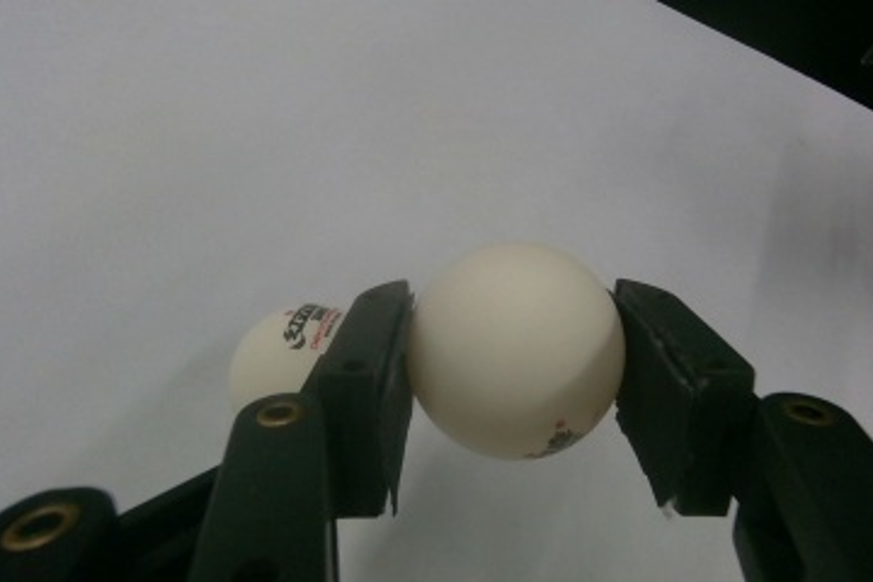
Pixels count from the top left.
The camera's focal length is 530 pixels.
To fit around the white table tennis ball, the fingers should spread 1.3 in.
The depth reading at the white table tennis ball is 2.7 in.
